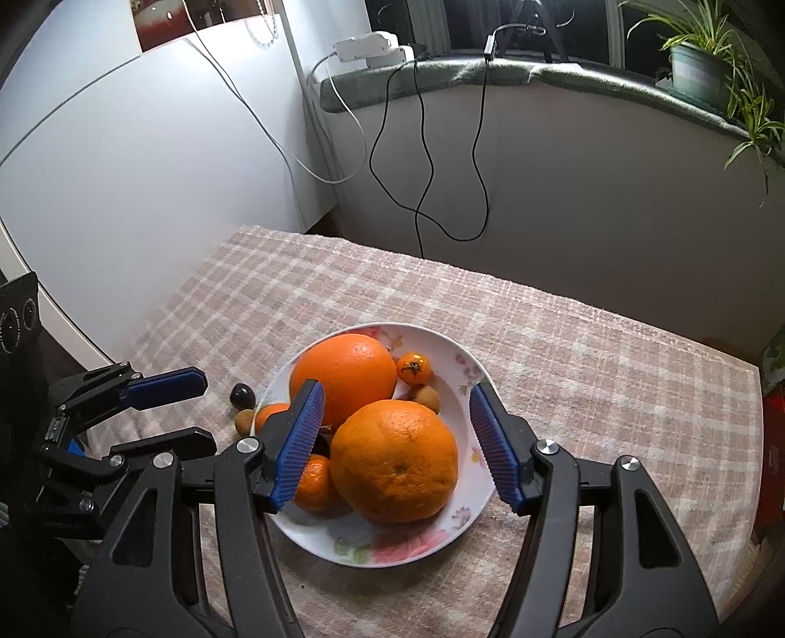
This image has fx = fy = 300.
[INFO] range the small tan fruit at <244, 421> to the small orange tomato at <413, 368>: 14.6cm
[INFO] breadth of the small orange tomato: 2.3cm
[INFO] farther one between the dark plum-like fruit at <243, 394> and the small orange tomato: The dark plum-like fruit
